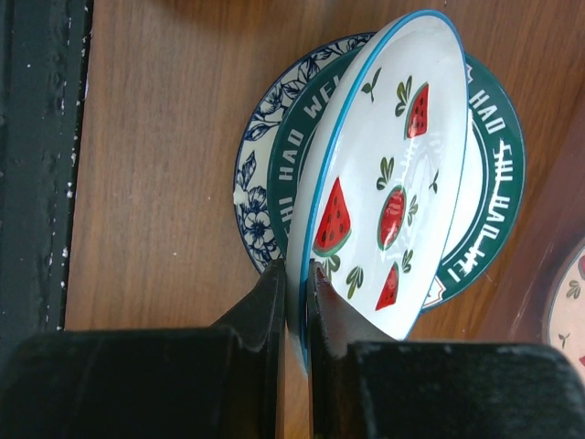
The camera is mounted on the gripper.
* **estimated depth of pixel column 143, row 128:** 0.244 m
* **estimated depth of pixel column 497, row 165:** 0.276 m
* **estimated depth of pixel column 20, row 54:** 0.218 m
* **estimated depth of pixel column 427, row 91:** 0.202 m
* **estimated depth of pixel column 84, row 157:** 0.240 m
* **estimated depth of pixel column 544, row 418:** 0.029 m
